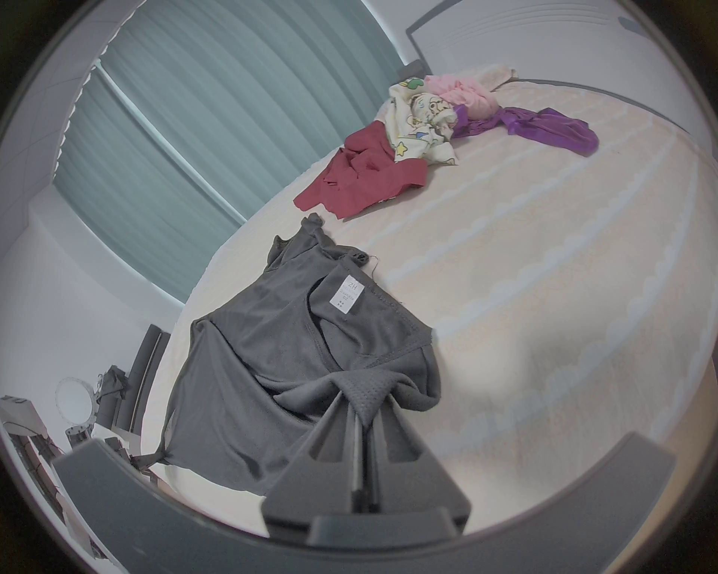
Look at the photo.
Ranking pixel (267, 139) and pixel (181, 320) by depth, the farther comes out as pixel (267, 139).
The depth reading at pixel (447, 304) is 15.1 cm.
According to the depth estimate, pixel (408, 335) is 15.2 cm from the camera.
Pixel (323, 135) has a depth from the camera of 119.9 cm.
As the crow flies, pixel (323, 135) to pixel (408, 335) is 159.4 cm.
